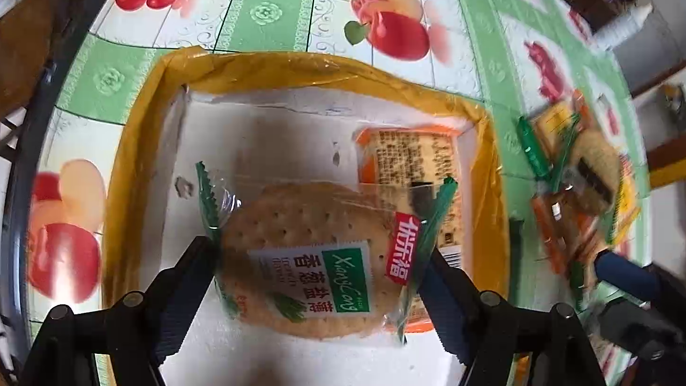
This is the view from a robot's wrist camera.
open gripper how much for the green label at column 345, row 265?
approximately 1.1 centimetres
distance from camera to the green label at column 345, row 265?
approximately 8.5 centimetres
